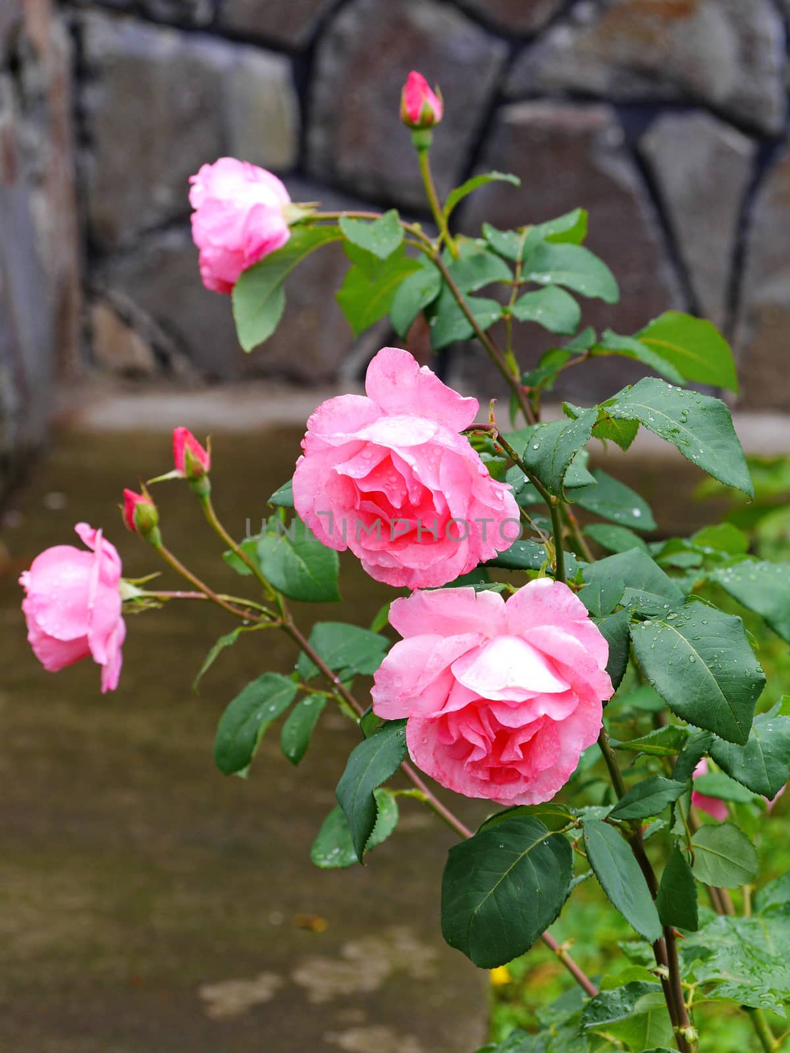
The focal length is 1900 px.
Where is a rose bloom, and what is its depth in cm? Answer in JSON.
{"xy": [496, 688], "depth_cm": 67.7}
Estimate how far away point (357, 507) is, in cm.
71.1
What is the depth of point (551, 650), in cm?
68.7
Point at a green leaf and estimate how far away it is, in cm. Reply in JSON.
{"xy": [503, 890], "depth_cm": 74.3}
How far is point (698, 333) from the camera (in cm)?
101.2
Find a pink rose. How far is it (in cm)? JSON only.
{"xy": [401, 478], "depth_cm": 70.2}
